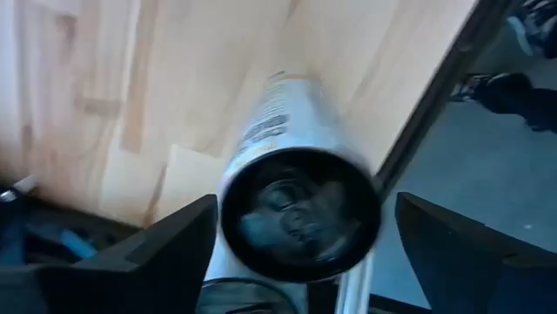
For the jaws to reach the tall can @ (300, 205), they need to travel 0.3 cm to the left, 0.4 cm up and 0.4 cm back.
